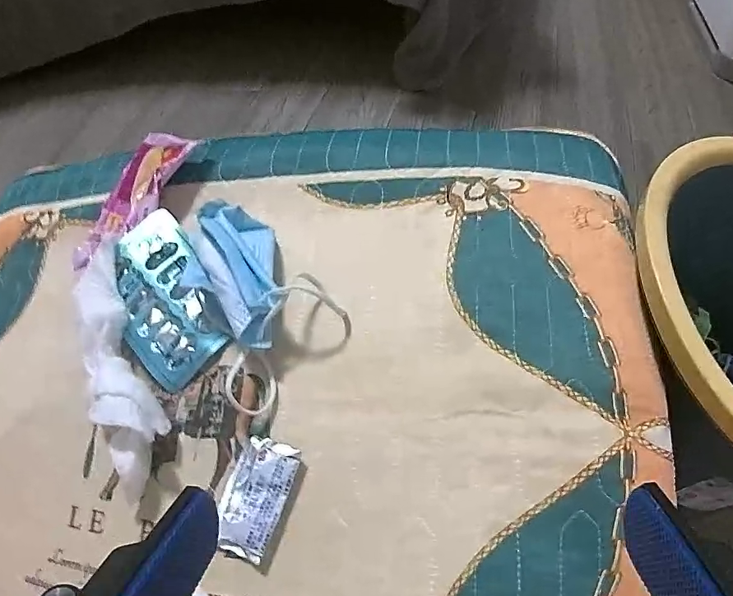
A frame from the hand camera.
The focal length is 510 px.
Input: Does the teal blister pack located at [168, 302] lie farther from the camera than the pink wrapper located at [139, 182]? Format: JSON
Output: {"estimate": false}
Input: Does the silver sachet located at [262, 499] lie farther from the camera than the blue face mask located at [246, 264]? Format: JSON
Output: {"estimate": false}
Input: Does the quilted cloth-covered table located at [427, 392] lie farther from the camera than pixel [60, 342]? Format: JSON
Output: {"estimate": false}
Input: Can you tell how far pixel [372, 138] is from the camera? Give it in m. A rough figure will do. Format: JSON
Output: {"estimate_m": 0.32}
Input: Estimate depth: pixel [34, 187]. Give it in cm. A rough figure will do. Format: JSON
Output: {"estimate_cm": 36}
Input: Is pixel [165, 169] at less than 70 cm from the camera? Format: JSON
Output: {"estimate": true}
